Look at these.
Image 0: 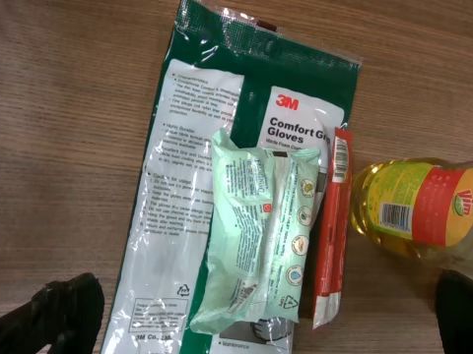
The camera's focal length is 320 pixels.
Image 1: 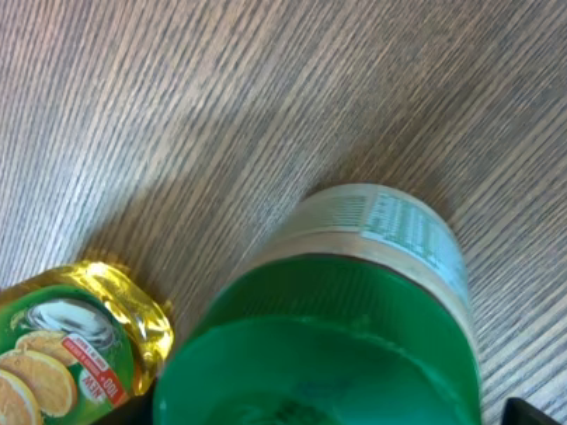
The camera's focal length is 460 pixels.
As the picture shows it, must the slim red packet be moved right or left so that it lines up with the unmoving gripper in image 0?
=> Left
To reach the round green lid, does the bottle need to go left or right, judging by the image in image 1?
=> Right
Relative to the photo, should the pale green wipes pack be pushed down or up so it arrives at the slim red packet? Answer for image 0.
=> Down
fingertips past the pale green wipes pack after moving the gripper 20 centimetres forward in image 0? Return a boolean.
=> True
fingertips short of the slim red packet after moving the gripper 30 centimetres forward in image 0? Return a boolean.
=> False
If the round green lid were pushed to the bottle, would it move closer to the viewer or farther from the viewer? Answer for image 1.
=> Farther
